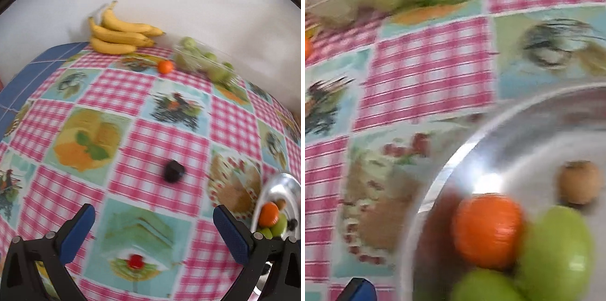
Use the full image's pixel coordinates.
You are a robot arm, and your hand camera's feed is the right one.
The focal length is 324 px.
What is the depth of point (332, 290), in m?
0.189
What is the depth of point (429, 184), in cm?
17.5
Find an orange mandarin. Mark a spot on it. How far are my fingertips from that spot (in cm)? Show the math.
Where the fingertips would meet: at (506, 279), depth ≈ 12.9 cm
Orange mandarin: at (488, 232), depth ≈ 15.5 cm
Ahead = object depth - fingertip depth = 15.5 - 12.9 = 2.6 cm
Right of the fingertips ≈ -0.9 cm
Down from the fingertips ≈ -1.7 cm
Total distance = √(ahead² + right² + down²) = √(2.6² + (-0.9)² + (-1.7)²) = 3.2 cm
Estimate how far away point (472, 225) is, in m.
0.158
